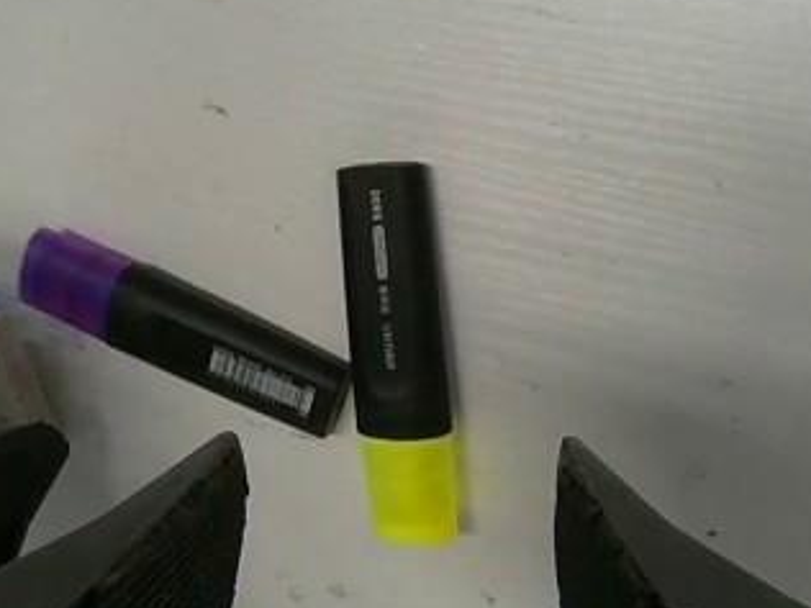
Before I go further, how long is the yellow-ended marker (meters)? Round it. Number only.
0.10

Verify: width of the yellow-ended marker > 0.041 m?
no

